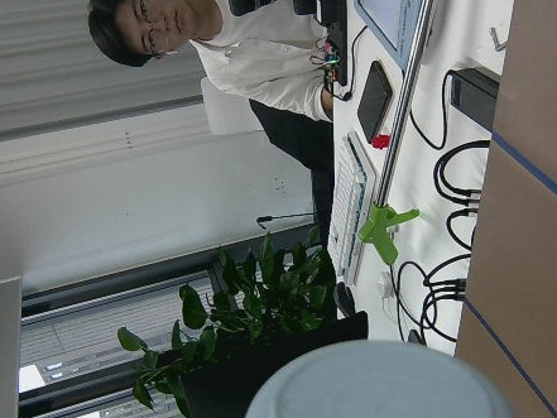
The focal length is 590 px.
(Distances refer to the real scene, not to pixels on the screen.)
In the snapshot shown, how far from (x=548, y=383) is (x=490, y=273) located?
0.13 m

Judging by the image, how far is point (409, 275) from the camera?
1.08 meters

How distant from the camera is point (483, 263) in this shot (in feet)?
2.18

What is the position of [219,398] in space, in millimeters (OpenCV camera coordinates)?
(-95, 303, 935)

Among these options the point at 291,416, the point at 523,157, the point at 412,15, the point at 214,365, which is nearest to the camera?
the point at 291,416

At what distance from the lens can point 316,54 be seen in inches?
56.76

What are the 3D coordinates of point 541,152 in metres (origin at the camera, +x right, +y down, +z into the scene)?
(0.238, -0.052, 0.519)

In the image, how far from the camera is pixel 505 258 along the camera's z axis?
2.020 feet

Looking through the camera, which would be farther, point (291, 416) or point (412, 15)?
point (412, 15)

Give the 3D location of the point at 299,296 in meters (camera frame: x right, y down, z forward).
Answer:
(0.108, 0.441, 2.952)

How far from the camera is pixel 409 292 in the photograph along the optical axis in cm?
110.4

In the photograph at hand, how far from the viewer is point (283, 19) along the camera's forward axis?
1.45m

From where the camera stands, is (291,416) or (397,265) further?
(397,265)

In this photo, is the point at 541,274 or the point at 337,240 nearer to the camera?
the point at 541,274

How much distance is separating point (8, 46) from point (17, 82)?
0.20m

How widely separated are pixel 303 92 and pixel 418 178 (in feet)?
2.44

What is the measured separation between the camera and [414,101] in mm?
909

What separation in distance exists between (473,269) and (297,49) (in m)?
0.96

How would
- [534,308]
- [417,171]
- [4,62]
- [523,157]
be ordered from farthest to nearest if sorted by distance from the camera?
[4,62]
[417,171]
[534,308]
[523,157]

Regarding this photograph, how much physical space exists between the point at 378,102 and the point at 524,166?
500mm

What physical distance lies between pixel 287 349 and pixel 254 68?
869 millimetres

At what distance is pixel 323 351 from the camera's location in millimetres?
138

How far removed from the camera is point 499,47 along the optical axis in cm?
66.1
